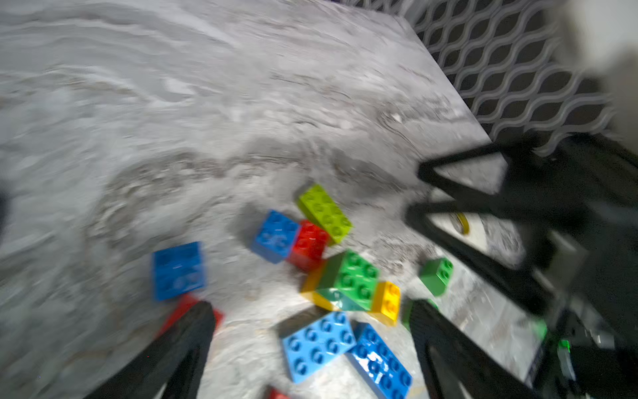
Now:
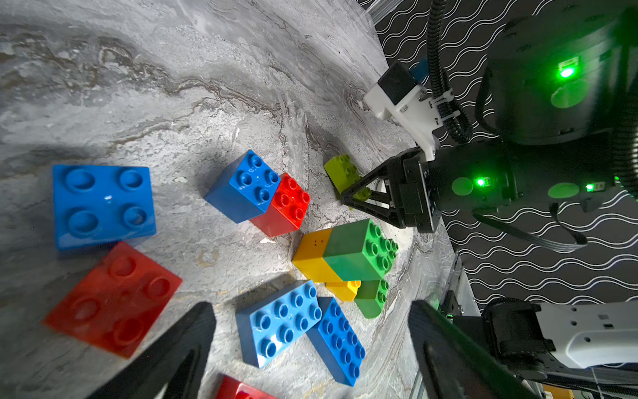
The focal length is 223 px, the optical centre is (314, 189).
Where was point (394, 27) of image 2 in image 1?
[435, 18]
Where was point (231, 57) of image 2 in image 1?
[260, 130]
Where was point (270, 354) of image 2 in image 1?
[303, 373]
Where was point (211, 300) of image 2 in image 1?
[257, 326]
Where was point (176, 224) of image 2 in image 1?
[229, 271]
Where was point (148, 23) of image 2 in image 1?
[202, 132]
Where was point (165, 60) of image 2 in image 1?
[214, 153]
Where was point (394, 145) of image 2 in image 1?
[450, 146]
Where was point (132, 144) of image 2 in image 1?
[197, 220]
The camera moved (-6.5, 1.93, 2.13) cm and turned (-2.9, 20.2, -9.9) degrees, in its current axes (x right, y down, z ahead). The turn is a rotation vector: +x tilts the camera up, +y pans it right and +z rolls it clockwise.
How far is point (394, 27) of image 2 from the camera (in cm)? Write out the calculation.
Match in image 1: (435, 18)
Lens distortion: small, but non-square pixels can throw off triangulation
Depth by eye ≈ 69.4 cm
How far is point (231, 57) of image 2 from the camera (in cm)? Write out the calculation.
Match in image 1: (260, 130)
Lens distortion: small, but non-square pixels can throw off triangulation
Depth by eye ≈ 22.0 cm
